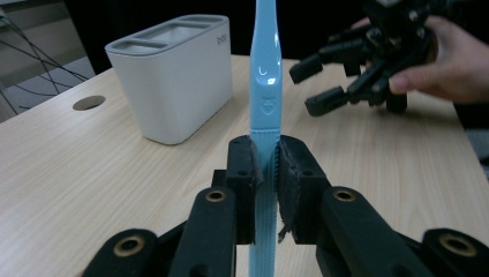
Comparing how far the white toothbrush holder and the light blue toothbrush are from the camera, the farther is the white toothbrush holder.
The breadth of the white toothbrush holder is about 0.139 metres.
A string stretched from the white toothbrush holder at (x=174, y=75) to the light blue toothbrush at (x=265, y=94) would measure 0.193 metres.
